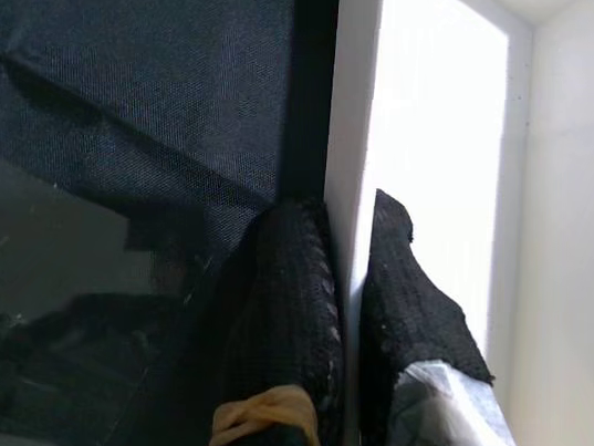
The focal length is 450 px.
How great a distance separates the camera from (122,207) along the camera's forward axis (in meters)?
0.094

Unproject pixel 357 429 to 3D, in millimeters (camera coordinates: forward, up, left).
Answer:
(66, -30, -9)

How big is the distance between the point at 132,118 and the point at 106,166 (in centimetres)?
1.2

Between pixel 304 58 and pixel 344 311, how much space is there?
7.0 centimetres

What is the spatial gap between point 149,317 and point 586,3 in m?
0.181

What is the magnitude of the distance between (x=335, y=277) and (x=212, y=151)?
4.6 centimetres

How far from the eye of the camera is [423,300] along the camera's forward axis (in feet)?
0.205

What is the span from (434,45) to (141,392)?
13.3 cm

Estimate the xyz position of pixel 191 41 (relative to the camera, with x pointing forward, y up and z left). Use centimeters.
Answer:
(10.8, 4.4, 2.5)

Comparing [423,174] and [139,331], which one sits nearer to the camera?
[139,331]

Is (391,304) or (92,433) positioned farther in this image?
(92,433)

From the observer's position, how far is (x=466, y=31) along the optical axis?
0.159 meters

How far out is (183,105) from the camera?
0.333 feet

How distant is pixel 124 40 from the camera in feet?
0.327

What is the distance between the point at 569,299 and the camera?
0.493ft

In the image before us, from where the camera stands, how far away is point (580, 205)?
0.154 metres

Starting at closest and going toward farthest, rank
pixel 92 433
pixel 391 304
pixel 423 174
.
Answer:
pixel 391 304, pixel 92 433, pixel 423 174

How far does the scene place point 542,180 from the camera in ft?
0.541

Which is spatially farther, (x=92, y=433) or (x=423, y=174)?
(x=423, y=174)

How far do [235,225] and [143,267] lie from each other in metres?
0.022

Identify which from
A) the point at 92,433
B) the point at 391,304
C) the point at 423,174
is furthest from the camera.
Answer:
the point at 423,174

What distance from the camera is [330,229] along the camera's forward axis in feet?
0.257

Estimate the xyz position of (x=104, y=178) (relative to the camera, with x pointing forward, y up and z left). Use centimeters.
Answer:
(9.5, 0.9, 4.1)
